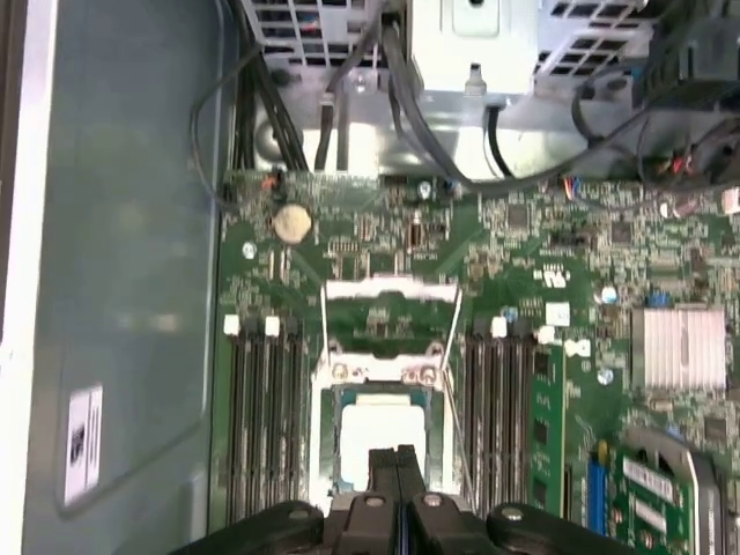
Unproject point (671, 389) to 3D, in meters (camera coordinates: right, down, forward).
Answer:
(0.162, 0.057, 0.242)

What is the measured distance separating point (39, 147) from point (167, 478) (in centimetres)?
14.8

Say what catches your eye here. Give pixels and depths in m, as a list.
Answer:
- metal cage (485,46): 0.172 m

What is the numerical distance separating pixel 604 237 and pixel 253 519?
0.231 metres

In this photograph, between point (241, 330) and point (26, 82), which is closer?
point (26, 82)

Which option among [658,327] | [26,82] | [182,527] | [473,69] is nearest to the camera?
[26,82]

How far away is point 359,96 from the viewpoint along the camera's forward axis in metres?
0.269

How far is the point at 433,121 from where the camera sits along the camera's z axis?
269 millimetres

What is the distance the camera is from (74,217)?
121 mm

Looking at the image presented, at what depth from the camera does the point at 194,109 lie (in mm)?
211

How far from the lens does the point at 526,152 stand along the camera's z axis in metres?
0.267

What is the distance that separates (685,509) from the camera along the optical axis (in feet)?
0.586

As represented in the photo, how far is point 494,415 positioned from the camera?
0.241 meters

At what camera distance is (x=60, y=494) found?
0.404ft

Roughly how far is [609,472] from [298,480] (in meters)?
0.159

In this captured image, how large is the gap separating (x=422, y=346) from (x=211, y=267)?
0.391 feet

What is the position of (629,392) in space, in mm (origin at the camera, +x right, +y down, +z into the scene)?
(142, 60, 247)

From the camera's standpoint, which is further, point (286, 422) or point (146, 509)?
point (286, 422)
